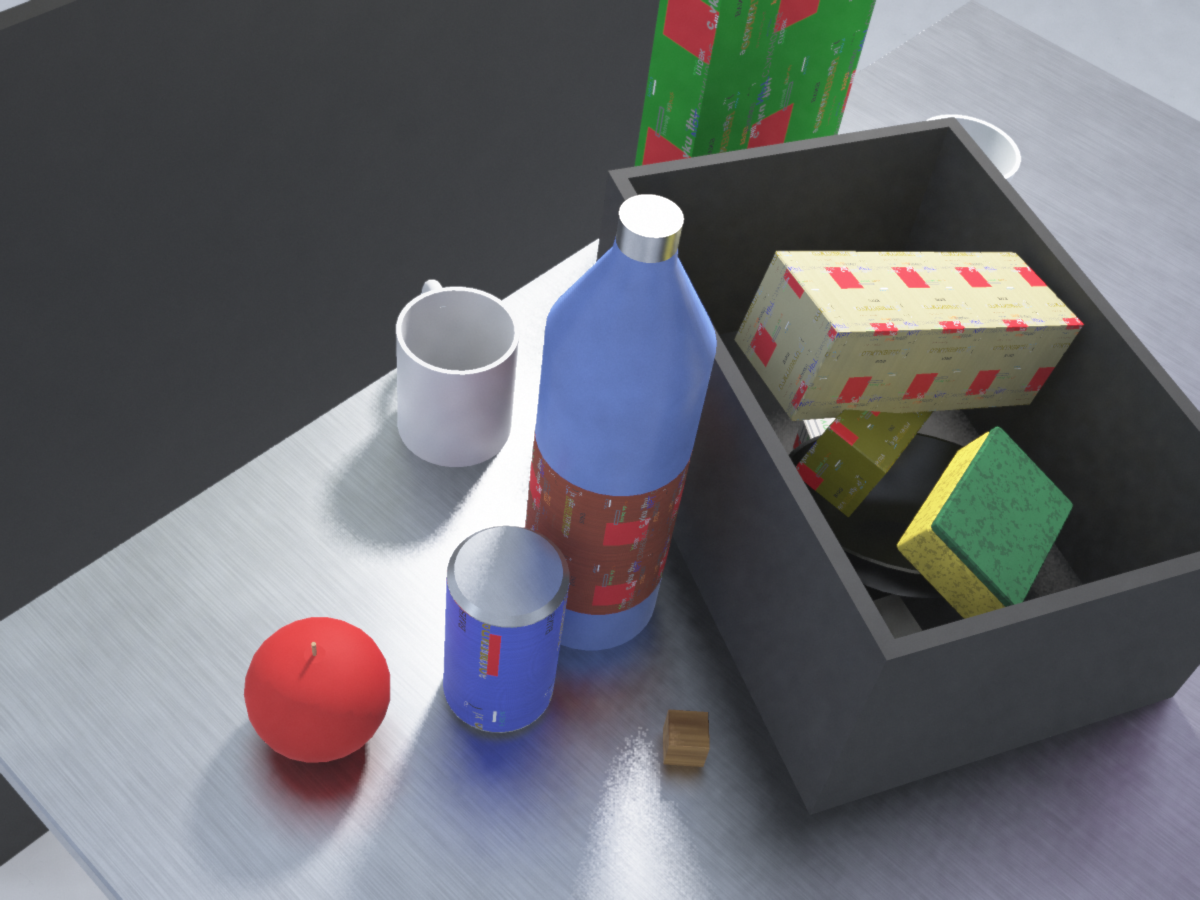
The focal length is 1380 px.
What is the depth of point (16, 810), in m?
1.609
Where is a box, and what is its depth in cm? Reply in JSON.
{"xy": [903, 331], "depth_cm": 77.9}
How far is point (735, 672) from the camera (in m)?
0.851
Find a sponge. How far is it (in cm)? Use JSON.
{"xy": [986, 526], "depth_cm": 74.2}
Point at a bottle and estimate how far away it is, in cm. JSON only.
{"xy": [619, 423], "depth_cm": 68.8}
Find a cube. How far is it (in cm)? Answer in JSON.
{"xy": [686, 738], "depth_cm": 79.1}
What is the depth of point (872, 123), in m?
1.235
